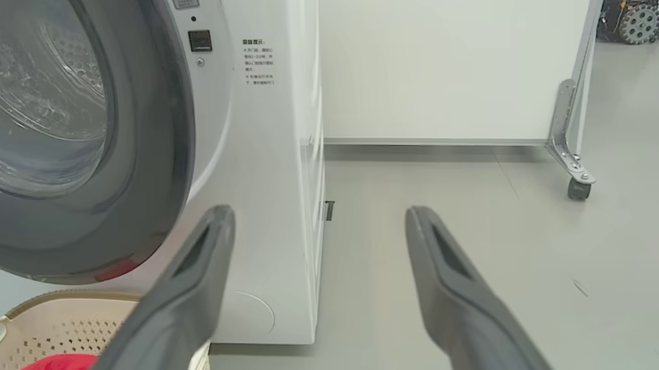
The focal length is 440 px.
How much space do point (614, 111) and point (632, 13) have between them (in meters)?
1.058

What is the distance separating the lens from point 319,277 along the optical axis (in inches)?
29.02

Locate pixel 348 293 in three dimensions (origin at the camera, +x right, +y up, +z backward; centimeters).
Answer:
(3.0, -18.2, -74.6)

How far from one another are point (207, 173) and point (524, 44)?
79.9 cm

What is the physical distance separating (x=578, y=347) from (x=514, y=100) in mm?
582

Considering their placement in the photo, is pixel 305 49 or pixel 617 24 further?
pixel 617 24

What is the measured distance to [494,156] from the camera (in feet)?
3.840

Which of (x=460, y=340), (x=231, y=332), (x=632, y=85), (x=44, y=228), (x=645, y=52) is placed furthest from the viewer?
(x=645, y=52)

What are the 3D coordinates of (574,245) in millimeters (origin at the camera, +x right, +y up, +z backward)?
(464, -114, -862)

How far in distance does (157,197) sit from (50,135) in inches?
8.34

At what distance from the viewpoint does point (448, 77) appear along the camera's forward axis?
1.020 meters

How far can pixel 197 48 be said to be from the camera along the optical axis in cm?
41.4

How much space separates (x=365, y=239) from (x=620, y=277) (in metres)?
0.444

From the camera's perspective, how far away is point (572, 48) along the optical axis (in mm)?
966

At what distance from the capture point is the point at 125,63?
32.2 centimetres

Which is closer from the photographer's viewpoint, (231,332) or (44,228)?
(44,228)

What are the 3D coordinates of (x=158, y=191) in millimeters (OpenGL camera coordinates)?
(-150, -6, -373)

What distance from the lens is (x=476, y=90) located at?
1.033 metres

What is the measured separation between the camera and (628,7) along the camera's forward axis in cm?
212.9

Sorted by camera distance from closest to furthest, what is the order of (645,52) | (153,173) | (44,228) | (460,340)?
(460,340), (153,173), (44,228), (645,52)

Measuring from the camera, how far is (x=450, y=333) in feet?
0.264

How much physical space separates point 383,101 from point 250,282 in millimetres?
645

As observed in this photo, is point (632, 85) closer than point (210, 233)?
No
